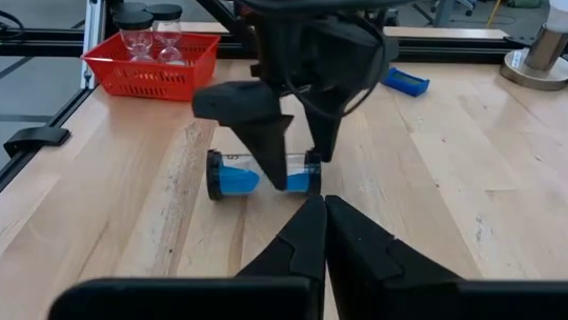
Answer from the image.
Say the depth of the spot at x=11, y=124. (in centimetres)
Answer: Approximately 190.0 centimetres.
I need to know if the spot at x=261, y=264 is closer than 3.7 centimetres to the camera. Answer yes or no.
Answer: No.
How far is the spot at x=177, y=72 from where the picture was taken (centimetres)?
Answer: Approximately 42.6 centimetres.
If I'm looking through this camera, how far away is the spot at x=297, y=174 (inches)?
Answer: Approximately 12.0 inches.
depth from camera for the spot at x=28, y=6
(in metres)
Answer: Approximately 2.941 metres.
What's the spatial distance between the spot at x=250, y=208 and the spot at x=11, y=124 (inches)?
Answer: Approximately 86.2 inches.
